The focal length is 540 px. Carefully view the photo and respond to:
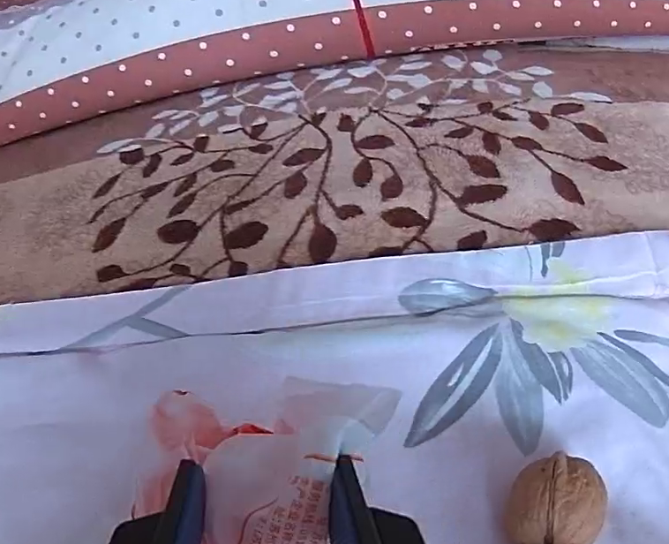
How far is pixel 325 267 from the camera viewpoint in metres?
0.27

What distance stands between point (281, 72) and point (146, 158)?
154 mm

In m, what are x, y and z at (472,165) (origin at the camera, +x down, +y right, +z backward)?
(-0.067, 0.086, -0.325)

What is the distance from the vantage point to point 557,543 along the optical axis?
0.14 meters

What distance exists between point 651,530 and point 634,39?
0.45 m

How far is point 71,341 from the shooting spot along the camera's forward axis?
0.853 ft

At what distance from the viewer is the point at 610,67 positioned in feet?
1.35

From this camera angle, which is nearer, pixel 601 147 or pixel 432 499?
pixel 432 499

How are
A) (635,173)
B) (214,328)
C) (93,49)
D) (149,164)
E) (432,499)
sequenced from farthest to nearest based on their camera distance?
(93,49)
(149,164)
(635,173)
(214,328)
(432,499)

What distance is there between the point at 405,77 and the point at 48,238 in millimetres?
298

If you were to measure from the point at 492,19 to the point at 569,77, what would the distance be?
0.261ft

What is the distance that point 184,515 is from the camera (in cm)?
9.1

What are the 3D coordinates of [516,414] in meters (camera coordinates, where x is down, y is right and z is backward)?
(0.053, 0.072, -0.198)

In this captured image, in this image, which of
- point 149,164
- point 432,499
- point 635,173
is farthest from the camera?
point 149,164

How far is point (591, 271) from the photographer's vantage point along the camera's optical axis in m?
0.24

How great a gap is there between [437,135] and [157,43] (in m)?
0.26

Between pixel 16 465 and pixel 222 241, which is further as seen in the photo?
pixel 222 241

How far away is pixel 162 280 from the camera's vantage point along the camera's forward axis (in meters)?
0.29

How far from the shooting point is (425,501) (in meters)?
0.18

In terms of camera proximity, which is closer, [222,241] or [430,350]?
[430,350]

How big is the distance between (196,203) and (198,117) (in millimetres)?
126

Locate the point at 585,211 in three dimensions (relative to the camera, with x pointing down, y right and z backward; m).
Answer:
(-0.037, 0.142, -0.284)

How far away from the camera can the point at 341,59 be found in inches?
17.68
